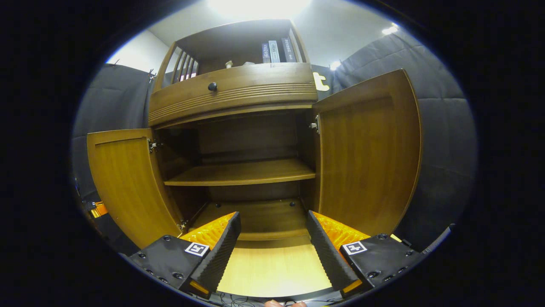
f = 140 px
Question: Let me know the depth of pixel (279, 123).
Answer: 34.5 cm.

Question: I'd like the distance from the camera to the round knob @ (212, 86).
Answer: 15.0 cm.

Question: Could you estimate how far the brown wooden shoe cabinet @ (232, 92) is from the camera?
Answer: 16.0 cm.

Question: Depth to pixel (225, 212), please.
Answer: 33.2 cm.

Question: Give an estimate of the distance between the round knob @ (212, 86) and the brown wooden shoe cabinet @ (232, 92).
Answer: 3.1 cm.

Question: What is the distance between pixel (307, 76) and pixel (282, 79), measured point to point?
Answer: 3.7 cm.

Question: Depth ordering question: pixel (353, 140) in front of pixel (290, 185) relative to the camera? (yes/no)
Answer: Yes.

